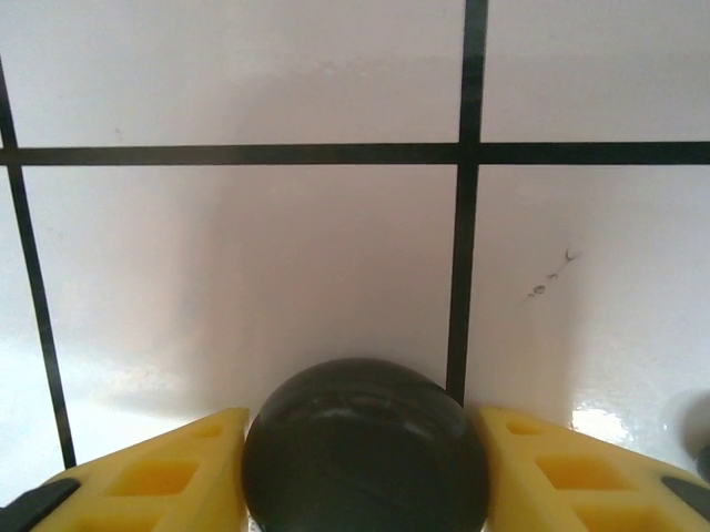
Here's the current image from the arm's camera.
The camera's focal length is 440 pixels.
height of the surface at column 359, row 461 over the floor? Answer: 0.8 in
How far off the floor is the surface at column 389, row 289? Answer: 0.0 in
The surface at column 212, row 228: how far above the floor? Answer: 0.0 in
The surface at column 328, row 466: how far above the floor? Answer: 0.8 in
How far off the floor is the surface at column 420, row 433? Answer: 0.7 in
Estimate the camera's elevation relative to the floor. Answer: 3.4 in
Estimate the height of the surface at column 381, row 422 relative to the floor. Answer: 0.7 in
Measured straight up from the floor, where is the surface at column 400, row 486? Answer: 0.8 in
